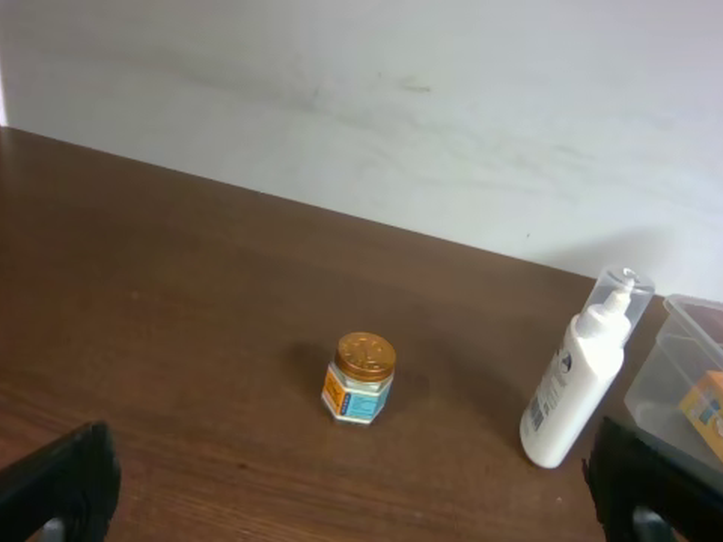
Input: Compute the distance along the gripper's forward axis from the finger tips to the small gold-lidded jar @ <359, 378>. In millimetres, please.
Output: Approximately 172 mm.
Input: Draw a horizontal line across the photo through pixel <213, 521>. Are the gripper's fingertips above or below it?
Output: The gripper's fingertips appear above pixel <213, 521> in the photo.
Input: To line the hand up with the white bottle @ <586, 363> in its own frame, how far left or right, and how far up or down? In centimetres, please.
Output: Move the gripper 13.1 cm to the right and 9.9 cm down.
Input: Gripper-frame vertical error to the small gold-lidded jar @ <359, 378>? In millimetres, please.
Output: It's 120 mm down in the gripper's frame.
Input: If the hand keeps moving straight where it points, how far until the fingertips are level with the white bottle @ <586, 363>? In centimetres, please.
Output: Roughly 15.9 cm.
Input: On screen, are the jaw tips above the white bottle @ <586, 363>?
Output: No.
